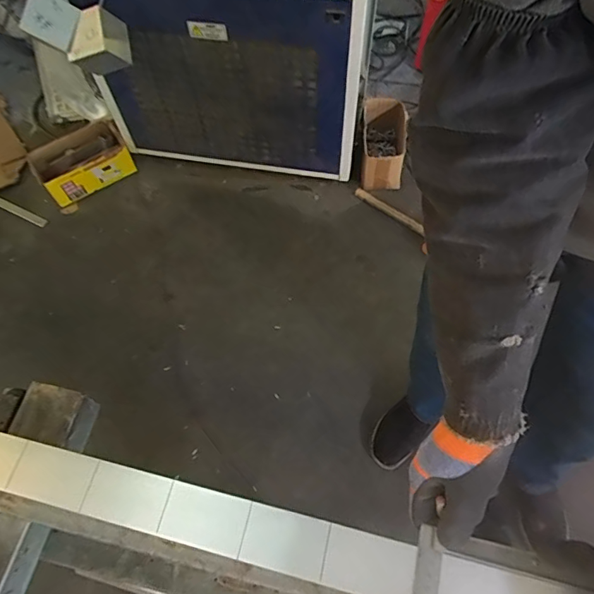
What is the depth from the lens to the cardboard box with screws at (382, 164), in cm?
149.5
